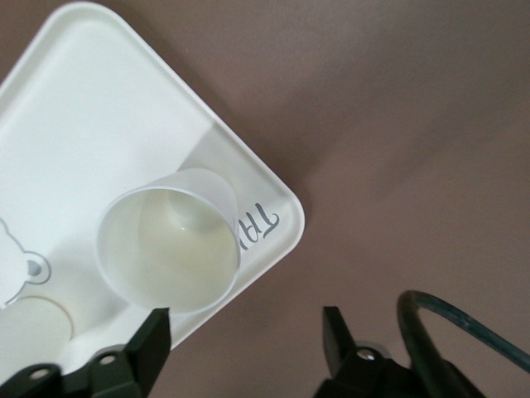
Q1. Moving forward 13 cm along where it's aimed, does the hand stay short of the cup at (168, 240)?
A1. no

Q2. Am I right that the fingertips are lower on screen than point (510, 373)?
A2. No.

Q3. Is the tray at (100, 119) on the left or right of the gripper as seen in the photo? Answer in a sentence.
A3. To line up with the tray at (100, 119), the gripper must shift left.

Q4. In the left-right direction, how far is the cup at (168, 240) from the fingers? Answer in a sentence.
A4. The horizontal offset in the image from the tool tip to the cup at (168, 240) is 58 mm to the left.

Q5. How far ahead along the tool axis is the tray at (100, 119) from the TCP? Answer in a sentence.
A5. The approach depth from the fingertips to the tray at (100, 119) is about 74 mm.

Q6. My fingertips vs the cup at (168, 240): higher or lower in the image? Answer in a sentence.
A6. The fingertips are lower in the image.

